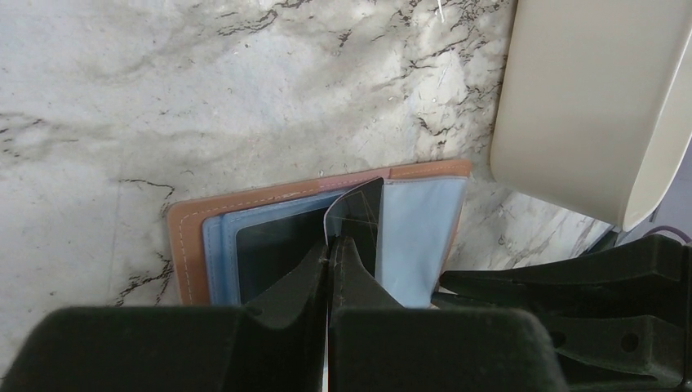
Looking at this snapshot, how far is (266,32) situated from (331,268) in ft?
0.262

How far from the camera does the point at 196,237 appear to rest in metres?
0.122

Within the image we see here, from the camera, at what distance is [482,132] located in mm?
217

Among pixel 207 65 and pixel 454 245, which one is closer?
pixel 207 65

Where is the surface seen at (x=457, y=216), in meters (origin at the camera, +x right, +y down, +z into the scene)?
(0.066, 0.009, 0.217)

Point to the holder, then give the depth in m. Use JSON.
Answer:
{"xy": [587, 106], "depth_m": 0.172}

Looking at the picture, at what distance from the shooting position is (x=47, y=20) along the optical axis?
84mm

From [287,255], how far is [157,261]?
0.049m

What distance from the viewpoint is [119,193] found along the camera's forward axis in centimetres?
10.4

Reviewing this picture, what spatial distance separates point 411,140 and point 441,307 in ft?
0.369

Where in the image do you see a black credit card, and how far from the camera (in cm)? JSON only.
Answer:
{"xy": [359, 213], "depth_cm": 16.5}

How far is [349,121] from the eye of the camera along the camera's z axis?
0.150 m

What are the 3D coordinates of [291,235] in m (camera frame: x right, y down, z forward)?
(-0.024, 0.014, 0.146)

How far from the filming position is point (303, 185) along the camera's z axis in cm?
14.5

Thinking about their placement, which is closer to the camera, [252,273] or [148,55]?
[148,55]

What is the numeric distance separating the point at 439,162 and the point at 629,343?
113 mm

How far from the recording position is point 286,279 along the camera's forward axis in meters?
0.097

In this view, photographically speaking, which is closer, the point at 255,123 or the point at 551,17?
the point at 255,123

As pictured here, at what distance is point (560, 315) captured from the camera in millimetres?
184
